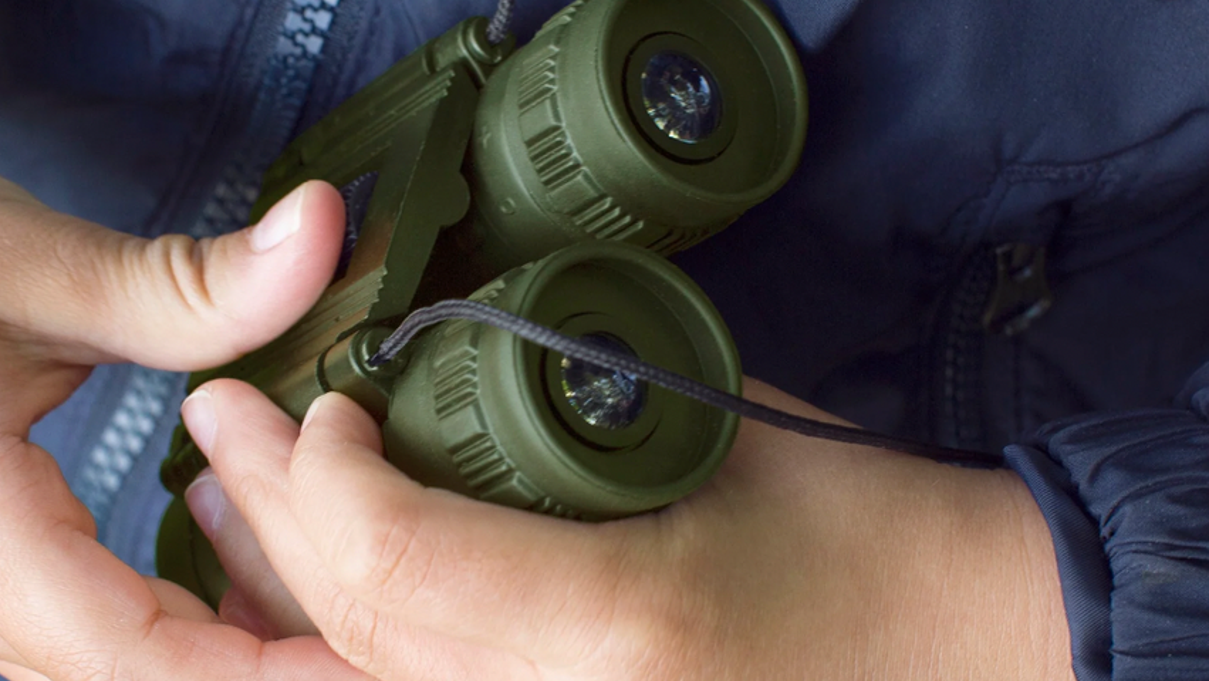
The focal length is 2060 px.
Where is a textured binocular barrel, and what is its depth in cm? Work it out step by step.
Pixel: (561, 401)
Opposite edges: (384, 437), (733, 351)
Size in the image = √((733 - 384)² + (437 - 351)²) = 359 px
Real size ≈ 4.1 cm
Depth = focal length × real size / size in the image = 2060 × 4.1 / 359 = 23.5 cm
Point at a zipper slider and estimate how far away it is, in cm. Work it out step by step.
Pixel: (1017, 290)
Opposite edges: (1003, 336), (1030, 245)
Size in the image = √((1030 - 1003)² + (336 - 245)²) = 95 px
Real size ≈ 1.3 cm
Depth = focal length × real size / size in the image = 2060 × 1.3 / 95 = 28.2 cm
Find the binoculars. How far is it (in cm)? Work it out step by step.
Pixel: (534, 249)
Opposite edges: (216, 603), (755, 0)
Size in the image = √((755 - 216)² + (603 - 0)²) = 809 px
Real size ≈ 9.6 cm
Depth = focal length × real size / size in the image = 2060 × 9.6 / 809 = 24.4 cm
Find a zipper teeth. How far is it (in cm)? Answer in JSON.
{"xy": [233, 198], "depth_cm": 29.6}
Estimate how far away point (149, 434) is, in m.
0.31
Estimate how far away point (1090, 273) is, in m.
0.29
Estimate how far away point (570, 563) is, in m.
0.23
